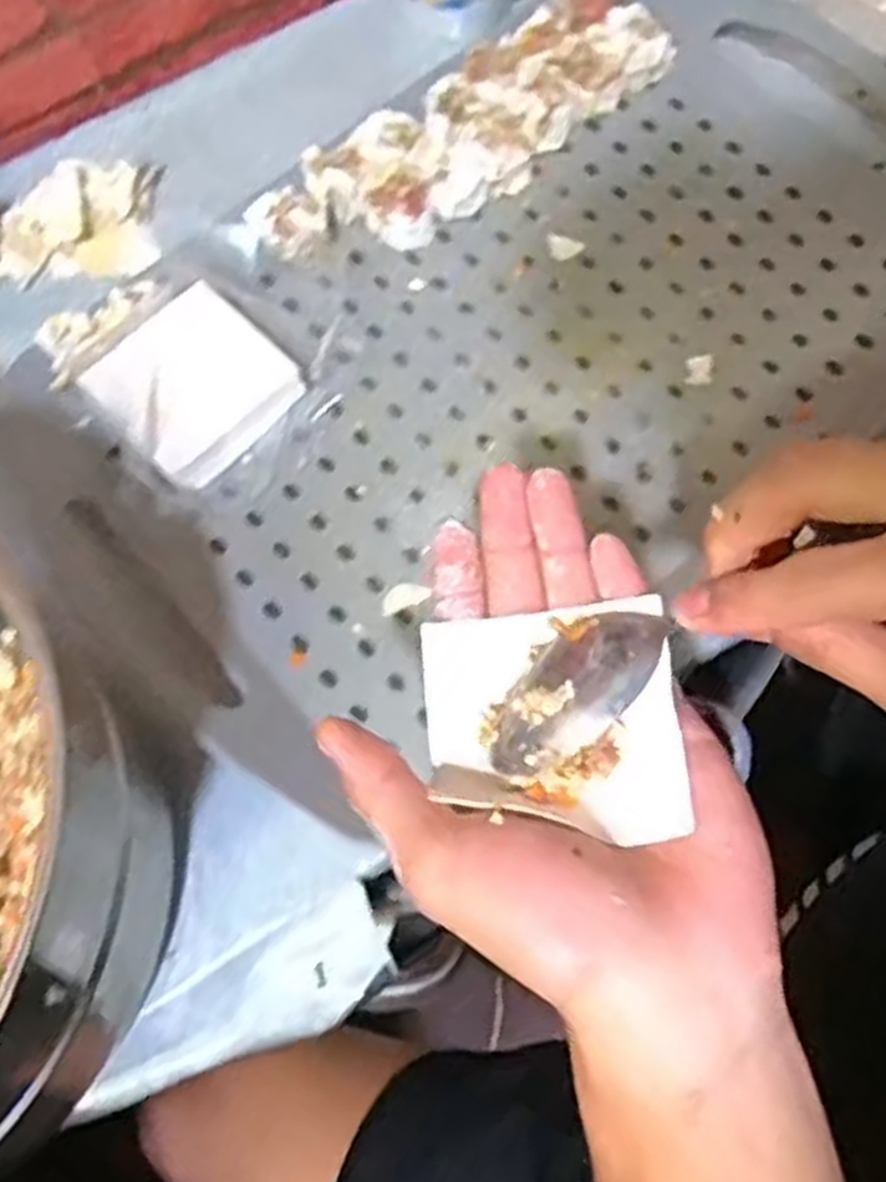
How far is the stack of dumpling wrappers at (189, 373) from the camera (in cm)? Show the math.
Edge pixels: (130, 447), (254, 323)
Physical size ≈ 8.3 cm
Apparent size = √((254 - 130)² + (447 - 323)²) = 175 px
Focal length ≈ 990 px
Distance from the camera = focal length × physical size / apparent size = 990 × 8.3 / 175 = 47.0 cm
